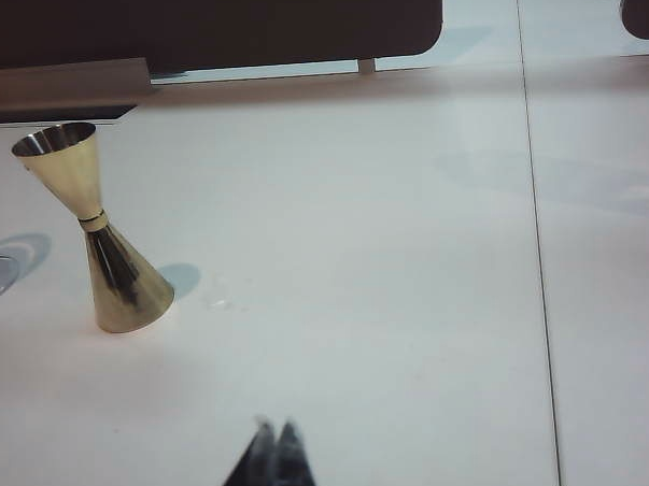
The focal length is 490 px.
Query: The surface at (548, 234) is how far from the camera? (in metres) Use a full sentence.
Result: The camera sees the surface at (548, 234) at a depth of 0.330 m.
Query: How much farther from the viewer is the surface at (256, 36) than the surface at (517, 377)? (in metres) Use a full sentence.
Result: With the surface at (517, 377) set to zero depth, the surface at (256, 36) sits at 0.433 m.
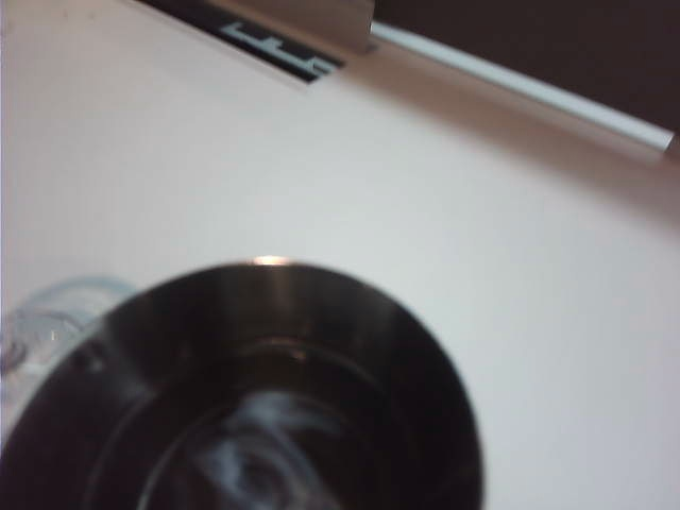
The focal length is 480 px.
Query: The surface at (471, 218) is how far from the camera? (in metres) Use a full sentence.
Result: The camera sees the surface at (471, 218) at a depth of 0.358 m.
